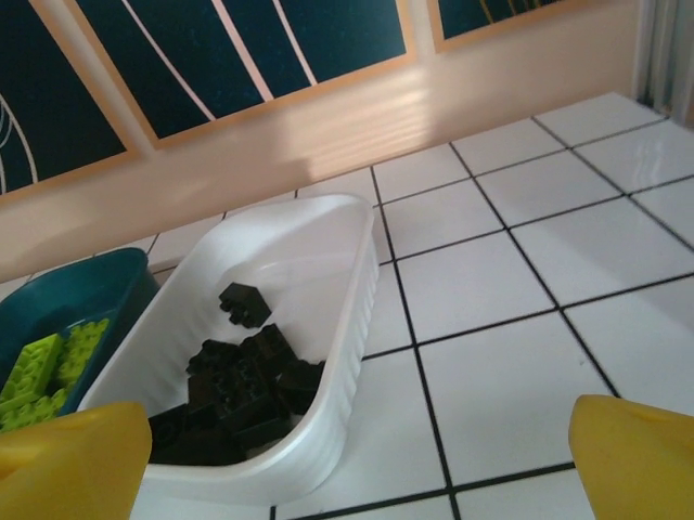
Does the spot at pixel 445,476 or the spot at pixel 368,119 sit farther from the camera?
=> the spot at pixel 368,119
How far from the camera would you say the spot at pixel 23,293 is?
=> about 41.3 centimetres
How far away does the spot at pixel 640,246 sit from the point where this was shot?
=> about 30.7 centimetres
does the spot at pixel 450,286 sit closer to the lens than the spot at pixel 313,179 does
=> yes
